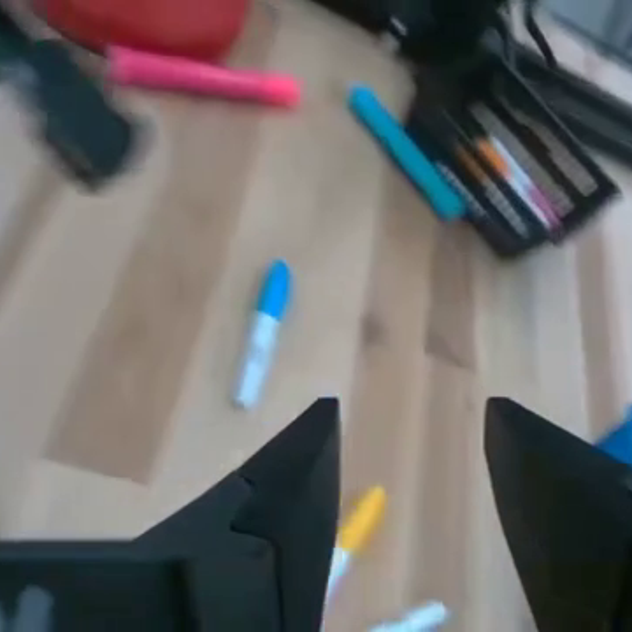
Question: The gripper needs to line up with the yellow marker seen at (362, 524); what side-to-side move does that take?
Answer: Seen from the wrist camera, the yellow marker seen at (362, 524) is offset from the fingertips by 0.009 m left.

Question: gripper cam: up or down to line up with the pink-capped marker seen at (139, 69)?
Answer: To aim directly at the pink-capped marker seen at (139, 69), the end effector must shift, in its own camera frame, up.

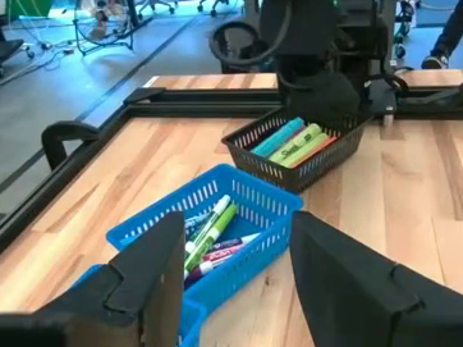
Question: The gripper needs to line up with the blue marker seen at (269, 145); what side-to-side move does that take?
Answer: Seen from the wrist camera, the blue marker seen at (269, 145) is offset from the fingertips by 0.072 m right.

